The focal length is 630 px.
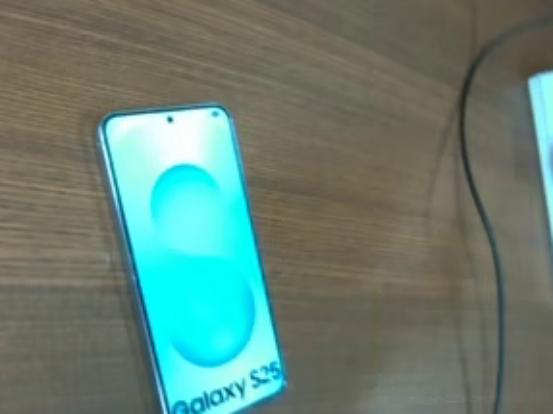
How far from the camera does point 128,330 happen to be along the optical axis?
0.26 meters

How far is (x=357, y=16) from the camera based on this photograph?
0.40m

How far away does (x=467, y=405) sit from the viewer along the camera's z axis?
42.6 centimetres

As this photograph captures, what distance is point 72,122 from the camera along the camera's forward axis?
0.26m

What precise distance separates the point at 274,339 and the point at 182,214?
0.259 ft

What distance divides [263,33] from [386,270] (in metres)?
0.16

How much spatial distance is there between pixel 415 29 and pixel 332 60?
0.09 meters

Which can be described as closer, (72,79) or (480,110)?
(72,79)

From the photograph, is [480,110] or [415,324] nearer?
[415,324]

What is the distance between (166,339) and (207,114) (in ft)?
0.35

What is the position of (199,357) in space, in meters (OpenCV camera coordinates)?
(-0.035, 0.068, 0.277)

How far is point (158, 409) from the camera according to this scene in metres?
0.27

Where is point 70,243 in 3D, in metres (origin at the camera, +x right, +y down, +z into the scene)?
(-0.085, 0.015, 0.253)

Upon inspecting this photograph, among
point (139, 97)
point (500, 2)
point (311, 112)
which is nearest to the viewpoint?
point (139, 97)

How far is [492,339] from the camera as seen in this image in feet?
1.50

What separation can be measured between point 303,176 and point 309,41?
0.08 metres

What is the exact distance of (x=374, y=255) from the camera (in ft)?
1.24

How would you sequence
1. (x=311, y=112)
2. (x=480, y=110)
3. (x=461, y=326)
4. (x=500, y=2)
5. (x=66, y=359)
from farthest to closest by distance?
(x=500, y=2), (x=480, y=110), (x=461, y=326), (x=311, y=112), (x=66, y=359)

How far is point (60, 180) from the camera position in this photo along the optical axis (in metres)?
0.25

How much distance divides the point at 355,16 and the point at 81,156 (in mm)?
209

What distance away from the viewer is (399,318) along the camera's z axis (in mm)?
387

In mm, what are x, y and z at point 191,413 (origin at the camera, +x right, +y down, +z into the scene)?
(-38, 92, 271)

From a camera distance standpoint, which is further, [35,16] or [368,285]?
[368,285]
